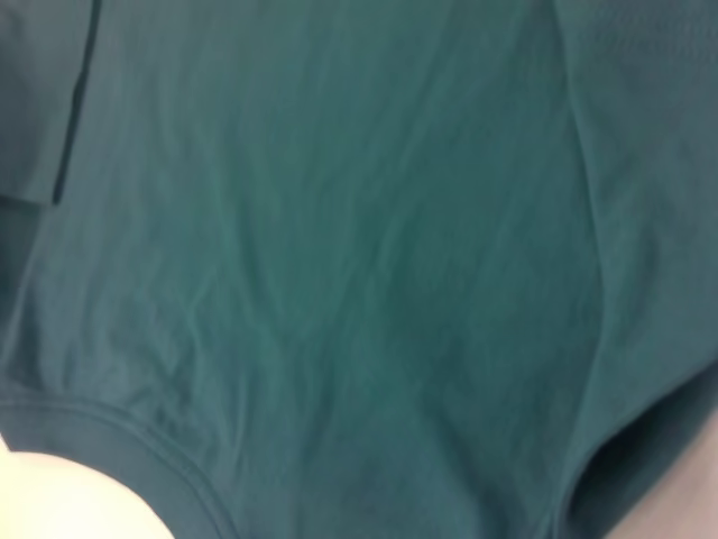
Question: Could you estimate how far the spot at pixel (682,419) is from the camera?
Options: 7.6 in | 11.7 in
Answer: 7.6 in

Question: Find out if the spot at pixel (435,66) is farther than 20 in from the camera
Options: No | Yes
Answer: No

Question: Which has more distance from the camera: the spot at pixel (313,463) or the spot at pixel (111,450)?
Options: the spot at pixel (313,463) | the spot at pixel (111,450)
Answer: the spot at pixel (111,450)

Question: Can you tell how far the spot at pixel (518,131) is from the camera?
Options: 9.2 in | 17.3 in | 4.9 in
Answer: 9.2 in

Question: distance camera the spot at pixel (408,503)
Options: 9.1 in | 16.5 in
Answer: 9.1 in

